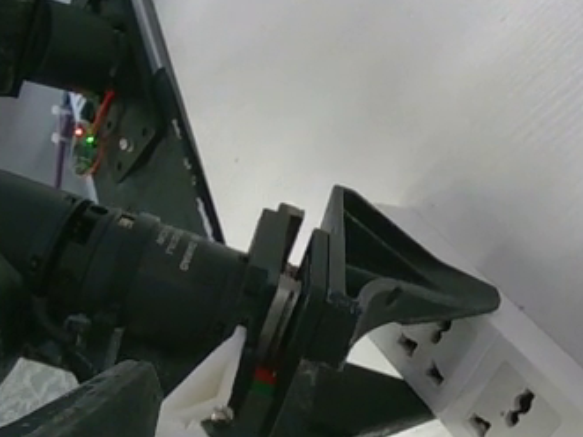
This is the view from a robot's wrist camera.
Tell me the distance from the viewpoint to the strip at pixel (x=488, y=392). Roughly 28.9cm
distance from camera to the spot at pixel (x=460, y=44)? Roughly 36.0cm
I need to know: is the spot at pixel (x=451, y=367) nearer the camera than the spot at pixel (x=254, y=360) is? No
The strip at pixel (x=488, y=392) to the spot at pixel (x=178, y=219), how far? Roughly 29.4cm
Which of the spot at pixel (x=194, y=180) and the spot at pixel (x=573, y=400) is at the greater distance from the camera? The spot at pixel (x=194, y=180)
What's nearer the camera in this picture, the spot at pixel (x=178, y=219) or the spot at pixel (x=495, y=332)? The spot at pixel (x=495, y=332)
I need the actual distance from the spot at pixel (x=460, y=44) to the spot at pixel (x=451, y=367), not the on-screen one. Roughly 15.4cm
